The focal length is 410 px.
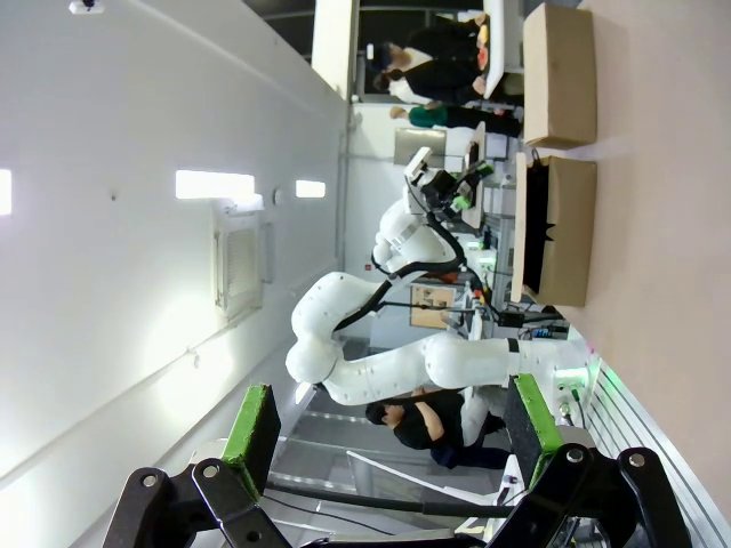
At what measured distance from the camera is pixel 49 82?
1238 millimetres

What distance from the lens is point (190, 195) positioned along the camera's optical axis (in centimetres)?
244.4

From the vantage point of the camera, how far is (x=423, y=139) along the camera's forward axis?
204.09 inches

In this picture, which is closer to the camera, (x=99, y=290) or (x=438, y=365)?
(x=438, y=365)

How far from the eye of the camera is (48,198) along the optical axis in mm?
1384

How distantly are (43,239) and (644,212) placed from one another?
6.421 ft

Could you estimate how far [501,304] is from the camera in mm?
2347

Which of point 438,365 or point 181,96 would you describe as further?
point 181,96

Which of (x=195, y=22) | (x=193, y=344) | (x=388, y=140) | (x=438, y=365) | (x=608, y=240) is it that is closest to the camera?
(x=608, y=240)

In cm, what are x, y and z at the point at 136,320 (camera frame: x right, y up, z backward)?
(-126.4, -20.7, -205.9)

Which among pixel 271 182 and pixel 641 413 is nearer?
pixel 641 413

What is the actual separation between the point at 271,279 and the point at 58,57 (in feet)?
8.730

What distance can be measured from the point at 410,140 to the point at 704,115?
5203mm

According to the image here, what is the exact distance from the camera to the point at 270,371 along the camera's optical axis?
151.72 inches

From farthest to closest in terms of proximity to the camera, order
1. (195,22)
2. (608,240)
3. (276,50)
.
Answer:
(276,50)
(195,22)
(608,240)

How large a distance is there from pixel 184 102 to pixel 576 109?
2330mm

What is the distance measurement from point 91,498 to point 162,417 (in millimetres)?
738

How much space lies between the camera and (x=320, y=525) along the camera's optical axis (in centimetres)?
318.2

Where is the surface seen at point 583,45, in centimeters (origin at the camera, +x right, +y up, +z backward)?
(35.5, 38.9, -54.0)

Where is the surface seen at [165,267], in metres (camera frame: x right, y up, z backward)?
(-1.192, 0.089, -2.285)

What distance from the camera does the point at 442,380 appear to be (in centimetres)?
87.7

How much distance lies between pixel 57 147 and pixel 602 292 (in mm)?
1961

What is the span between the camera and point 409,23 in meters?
5.734
